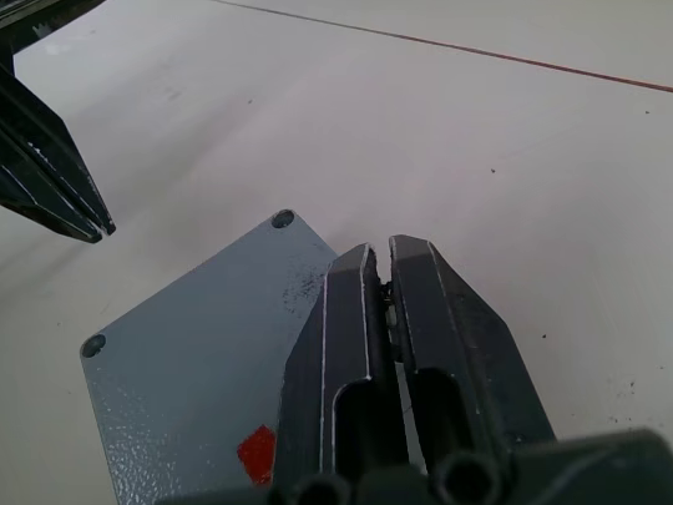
The 3D distance between the surface at <119, 428> and the surface at <248, 96> comes to 27 cm.
From the viewpoint of this photo, the surface at <119, 428> is 11 cm away.
Measured from the camera, the surface at <261, 25> is 42 cm away.
The estimated depth of the surface at <668, 100> from the camera is 23 cm.
The camera depth at the surface at <226, 428> is 10 cm.
The vector from the surface at <644, 101> to the surface at <416, 377> has a length of 24 cm.
Between the surface at <416, 377> and the surface at <248, 96>, the one that comes first in depth is the surface at <416, 377>.
A straight line from the surface at <668, 100> to the surface at <226, 428> would be 25 cm long.
